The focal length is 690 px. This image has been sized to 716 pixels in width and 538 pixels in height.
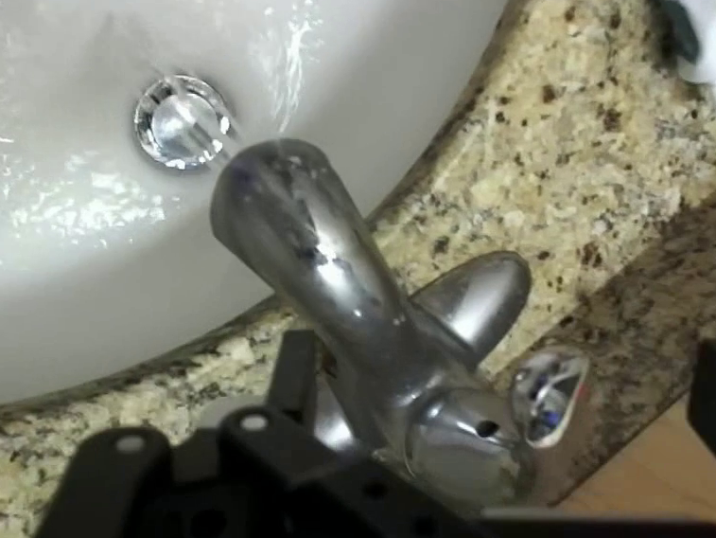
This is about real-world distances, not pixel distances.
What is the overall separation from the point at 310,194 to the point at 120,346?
13.2 cm

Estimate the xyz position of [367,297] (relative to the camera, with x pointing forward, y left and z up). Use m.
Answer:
(0.218, -0.003, -0.009)

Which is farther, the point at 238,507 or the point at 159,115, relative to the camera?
the point at 159,115

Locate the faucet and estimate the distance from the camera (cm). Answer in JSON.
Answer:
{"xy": [372, 313], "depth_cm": 22.1}

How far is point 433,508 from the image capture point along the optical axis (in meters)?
0.088

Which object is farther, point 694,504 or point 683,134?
point 683,134

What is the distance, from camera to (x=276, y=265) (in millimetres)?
213

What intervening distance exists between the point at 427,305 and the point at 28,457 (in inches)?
6.71

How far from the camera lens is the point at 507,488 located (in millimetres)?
219

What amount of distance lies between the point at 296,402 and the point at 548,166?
224 mm

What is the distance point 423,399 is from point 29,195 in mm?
236

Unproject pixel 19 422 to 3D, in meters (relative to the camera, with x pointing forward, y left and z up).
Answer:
(0.269, 0.129, -0.059)

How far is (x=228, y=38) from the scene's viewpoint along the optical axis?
1.238 feet

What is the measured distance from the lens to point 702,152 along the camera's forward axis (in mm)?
346

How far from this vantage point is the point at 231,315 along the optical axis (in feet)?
0.994

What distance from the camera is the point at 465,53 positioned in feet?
1.002

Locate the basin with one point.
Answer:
[400, 49]

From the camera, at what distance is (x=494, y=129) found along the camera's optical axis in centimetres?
29.8

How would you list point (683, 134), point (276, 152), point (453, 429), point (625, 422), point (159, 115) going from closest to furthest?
point (276, 152) < point (453, 429) < point (625, 422) < point (683, 134) < point (159, 115)
